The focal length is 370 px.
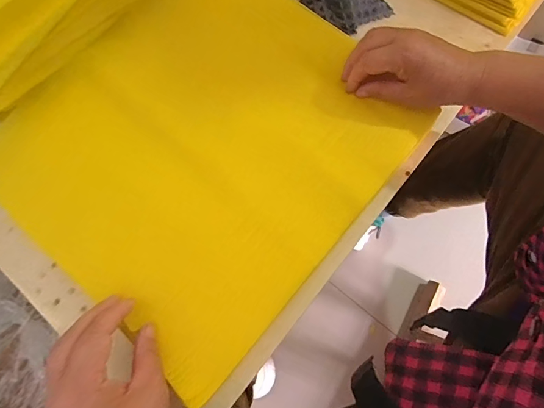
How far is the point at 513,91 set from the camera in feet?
0.996

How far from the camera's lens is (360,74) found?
34.6 centimetres

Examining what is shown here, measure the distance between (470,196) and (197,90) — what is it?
47.5 centimetres

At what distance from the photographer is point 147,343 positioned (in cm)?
30.5

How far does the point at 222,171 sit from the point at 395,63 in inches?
7.34

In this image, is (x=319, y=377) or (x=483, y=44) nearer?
(x=483, y=44)

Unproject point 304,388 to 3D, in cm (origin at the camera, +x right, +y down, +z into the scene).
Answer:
(6.4, 34.4, 71.2)

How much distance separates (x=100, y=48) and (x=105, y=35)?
0.018 metres

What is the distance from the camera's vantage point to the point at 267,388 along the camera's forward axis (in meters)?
0.700

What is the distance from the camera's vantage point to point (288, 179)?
34.6 centimetres

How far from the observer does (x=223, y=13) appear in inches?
15.89

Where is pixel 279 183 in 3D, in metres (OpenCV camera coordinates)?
(0.008, -0.020, 0.344)

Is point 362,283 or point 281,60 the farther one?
point 362,283

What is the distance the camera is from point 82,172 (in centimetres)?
36.5

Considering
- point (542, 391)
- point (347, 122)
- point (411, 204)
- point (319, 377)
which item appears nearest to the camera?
point (542, 391)

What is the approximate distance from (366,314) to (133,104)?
1.931 ft

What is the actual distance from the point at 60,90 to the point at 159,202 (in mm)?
173

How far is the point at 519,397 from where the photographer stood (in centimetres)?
19.5

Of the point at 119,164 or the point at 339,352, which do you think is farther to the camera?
the point at 339,352

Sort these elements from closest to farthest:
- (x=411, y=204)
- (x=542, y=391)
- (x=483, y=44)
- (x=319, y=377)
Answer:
(x=542, y=391) < (x=483, y=44) < (x=411, y=204) < (x=319, y=377)

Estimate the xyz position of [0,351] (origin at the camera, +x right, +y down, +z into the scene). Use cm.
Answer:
(-51.6, 28.0, 78.4)

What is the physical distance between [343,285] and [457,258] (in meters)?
0.236

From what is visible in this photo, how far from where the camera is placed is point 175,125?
36.7cm
